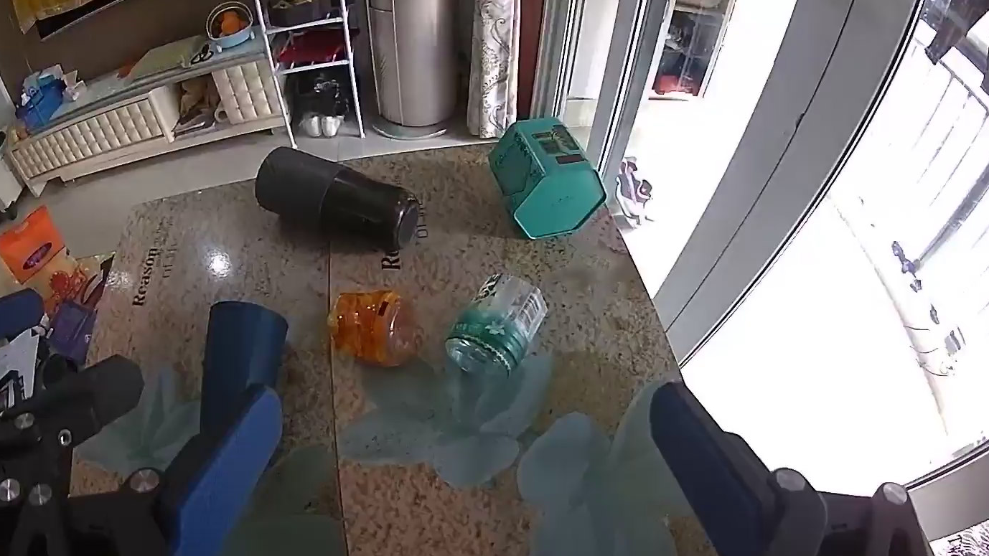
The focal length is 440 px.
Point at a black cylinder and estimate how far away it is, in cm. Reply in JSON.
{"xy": [313, 193], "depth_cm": 43.0}
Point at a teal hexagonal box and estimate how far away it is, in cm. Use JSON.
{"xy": [549, 183], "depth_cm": 41.5}
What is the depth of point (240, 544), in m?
0.281
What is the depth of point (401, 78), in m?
1.615
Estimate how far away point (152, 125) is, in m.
1.604
